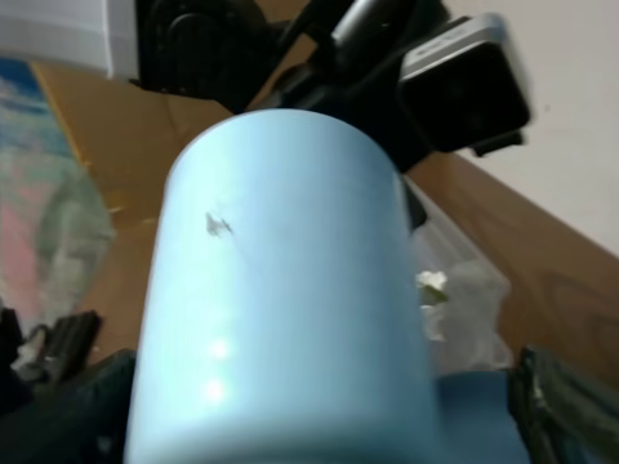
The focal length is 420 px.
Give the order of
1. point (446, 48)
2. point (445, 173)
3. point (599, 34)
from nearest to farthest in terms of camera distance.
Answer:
point (446, 48) < point (599, 34) < point (445, 173)

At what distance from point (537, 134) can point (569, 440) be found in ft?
2.229

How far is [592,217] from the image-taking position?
22.33 inches

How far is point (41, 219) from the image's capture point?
0.960m

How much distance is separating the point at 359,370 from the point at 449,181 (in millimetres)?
835

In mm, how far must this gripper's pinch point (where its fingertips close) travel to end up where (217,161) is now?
58

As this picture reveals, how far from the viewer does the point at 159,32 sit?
216mm

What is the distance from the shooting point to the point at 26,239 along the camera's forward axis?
3.187ft

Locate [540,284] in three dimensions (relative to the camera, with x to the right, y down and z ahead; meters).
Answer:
(0.300, 0.068, 0.532)

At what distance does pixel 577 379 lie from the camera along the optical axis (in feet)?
0.246

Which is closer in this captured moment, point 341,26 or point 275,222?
point 275,222

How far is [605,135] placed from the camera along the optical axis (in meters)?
0.513

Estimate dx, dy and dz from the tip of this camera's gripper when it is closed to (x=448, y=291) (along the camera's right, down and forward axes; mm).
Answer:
(176, 42, 437)

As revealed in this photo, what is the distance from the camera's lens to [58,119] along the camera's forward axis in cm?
83.6

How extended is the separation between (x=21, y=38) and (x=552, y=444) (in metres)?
0.291

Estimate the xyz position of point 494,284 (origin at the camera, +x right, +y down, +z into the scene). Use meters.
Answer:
(0.184, 0.052, 0.410)

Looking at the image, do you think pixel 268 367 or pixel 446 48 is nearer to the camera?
pixel 268 367

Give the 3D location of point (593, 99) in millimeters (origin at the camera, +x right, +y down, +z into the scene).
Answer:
(363, -169, 519)

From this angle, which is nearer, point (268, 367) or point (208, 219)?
point (268, 367)

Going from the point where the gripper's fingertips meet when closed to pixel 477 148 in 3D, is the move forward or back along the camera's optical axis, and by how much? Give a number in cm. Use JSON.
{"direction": "forward", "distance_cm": 8.3}

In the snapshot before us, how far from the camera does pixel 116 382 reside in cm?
8.3

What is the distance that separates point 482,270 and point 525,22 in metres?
0.421

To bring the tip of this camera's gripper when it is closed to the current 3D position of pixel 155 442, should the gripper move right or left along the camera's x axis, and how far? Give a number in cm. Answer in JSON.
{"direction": "left", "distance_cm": 2.7}

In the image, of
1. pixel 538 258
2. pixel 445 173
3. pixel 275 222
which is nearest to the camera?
pixel 275 222

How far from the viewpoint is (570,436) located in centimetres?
7.3

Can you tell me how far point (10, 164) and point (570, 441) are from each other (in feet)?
3.574

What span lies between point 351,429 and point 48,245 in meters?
1.107
